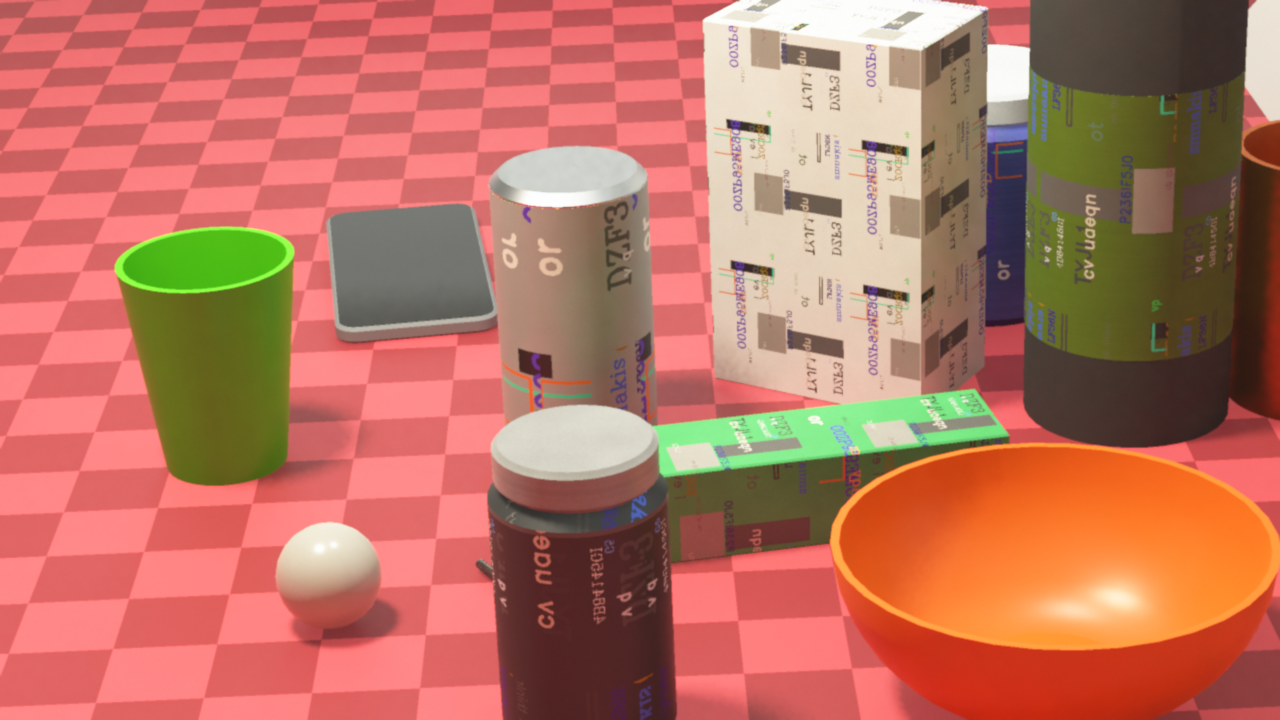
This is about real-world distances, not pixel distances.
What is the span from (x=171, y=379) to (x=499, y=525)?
0.267 meters

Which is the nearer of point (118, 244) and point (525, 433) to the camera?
point (525, 433)

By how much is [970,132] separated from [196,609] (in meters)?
0.386

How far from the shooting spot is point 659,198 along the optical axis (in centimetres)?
144.2

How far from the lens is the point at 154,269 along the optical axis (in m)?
1.154

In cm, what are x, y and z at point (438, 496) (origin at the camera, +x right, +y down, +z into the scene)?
(-8.4, 5.7, 112.7)

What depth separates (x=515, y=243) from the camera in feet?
3.654

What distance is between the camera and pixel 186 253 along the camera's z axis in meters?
1.162

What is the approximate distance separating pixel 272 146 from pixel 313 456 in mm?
418

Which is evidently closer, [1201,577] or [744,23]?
[1201,577]

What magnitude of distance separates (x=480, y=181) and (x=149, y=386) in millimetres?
378

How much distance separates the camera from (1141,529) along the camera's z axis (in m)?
1.004

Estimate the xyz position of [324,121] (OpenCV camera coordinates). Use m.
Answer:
(-0.184, -0.139, 1.584)

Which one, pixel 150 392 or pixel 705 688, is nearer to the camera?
pixel 705 688

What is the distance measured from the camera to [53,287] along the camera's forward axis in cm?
136.0

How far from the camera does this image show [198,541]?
109.8 centimetres

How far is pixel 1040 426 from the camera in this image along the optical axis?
116.5 centimetres

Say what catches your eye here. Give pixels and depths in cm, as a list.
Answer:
- phone (409, 273): 133.6 cm
- jar (582, 567): 89.4 cm
